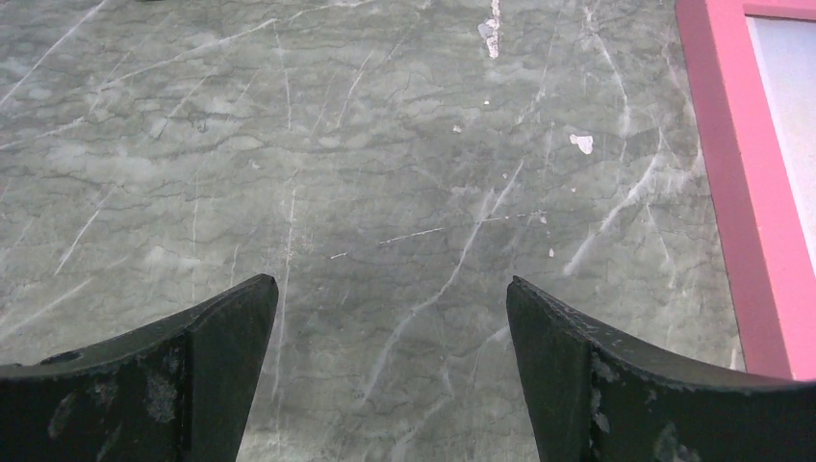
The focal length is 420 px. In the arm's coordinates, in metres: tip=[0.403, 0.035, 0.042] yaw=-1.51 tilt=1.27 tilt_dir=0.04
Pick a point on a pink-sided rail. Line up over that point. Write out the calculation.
Pink-sided rail: at (769, 267)
Going straight down, the gripper lands at: (389, 300)
Offset right in the picture ≈ 0.156 m
Offset up in the picture ≈ 0.012 m
Picture right, in the arm's axes = (cos(yaw), sin(yaw)) = (cos(-1.51), sin(-1.51)) = (0.061, -0.998)
Picture up, in the arm's axes = (-sin(yaw), cos(yaw)) = (0.998, 0.061)
Move = offset right * picture right + offset up * picture up = 0.156 * (0.061, -0.998) + 0.012 * (0.998, 0.061) = (0.021, -0.155) m
Goal = tip + move = (0.403, 0.035) + (0.021, -0.155) = (0.424, -0.120) m
Length of the move = sqrt(0.021^2 + (-0.155)^2) = 0.156 m
Lined up to begin with (within 0.02 m)? 0.156 >= 0.02, so no
